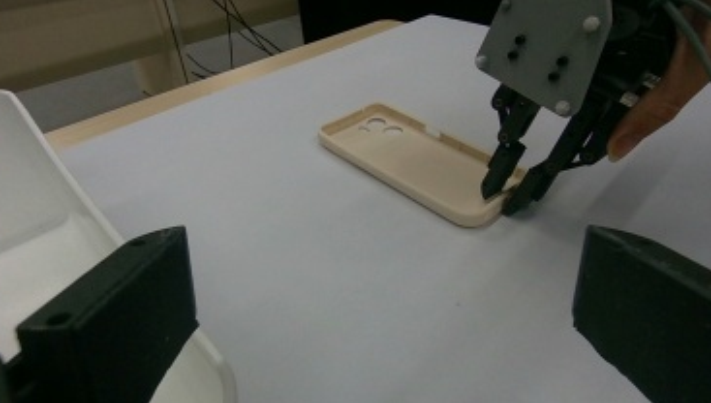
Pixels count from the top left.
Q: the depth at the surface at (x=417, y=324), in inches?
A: 8.7 inches.
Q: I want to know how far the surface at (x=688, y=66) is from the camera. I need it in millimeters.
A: 202 millimeters.
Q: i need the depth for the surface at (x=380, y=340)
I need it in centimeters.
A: 21.5 centimeters.
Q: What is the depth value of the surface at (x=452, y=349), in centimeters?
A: 21.0 centimeters.
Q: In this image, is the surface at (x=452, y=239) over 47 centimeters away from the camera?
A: No.
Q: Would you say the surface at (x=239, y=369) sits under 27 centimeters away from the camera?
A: Yes.
